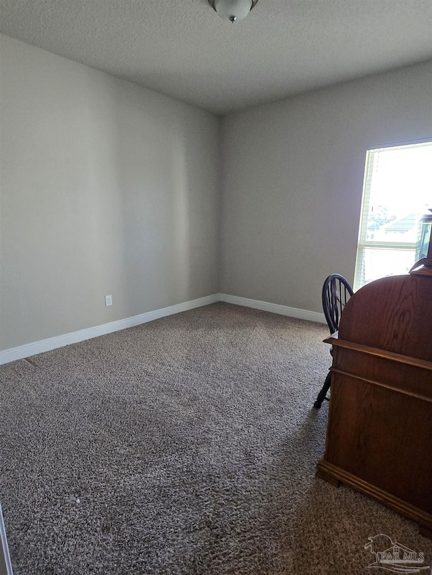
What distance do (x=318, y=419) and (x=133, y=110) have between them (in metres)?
3.34

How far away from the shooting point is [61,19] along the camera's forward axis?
2.13 metres

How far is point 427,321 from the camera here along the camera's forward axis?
111 centimetres

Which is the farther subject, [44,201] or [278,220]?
[278,220]

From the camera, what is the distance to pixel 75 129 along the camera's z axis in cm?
284

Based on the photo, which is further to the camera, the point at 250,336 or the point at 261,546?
the point at 250,336

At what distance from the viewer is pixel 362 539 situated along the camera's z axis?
1198 mm

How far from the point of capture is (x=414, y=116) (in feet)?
9.27

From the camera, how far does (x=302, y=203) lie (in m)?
3.66

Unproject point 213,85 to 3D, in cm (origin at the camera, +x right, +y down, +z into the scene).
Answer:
(-2, -209, 320)

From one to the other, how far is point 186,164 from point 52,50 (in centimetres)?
170

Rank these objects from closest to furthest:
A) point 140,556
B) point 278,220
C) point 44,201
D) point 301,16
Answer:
point 140,556
point 301,16
point 44,201
point 278,220

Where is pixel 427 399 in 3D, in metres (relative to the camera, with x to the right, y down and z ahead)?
(0.78, 0.41, 1.14)

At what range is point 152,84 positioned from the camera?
3209 millimetres

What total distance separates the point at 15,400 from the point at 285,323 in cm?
271

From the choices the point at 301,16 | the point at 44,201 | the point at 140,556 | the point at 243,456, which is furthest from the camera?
the point at 44,201

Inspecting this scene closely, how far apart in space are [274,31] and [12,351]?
3.30 metres

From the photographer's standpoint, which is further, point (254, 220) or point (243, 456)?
point (254, 220)

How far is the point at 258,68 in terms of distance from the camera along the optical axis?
2.84 metres

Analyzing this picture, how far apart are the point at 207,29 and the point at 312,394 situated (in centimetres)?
273

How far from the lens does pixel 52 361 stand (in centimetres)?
270

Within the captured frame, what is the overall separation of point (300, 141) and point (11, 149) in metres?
2.87

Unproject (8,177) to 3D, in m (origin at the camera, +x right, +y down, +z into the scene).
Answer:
(-1.67, -0.89, 2.49)
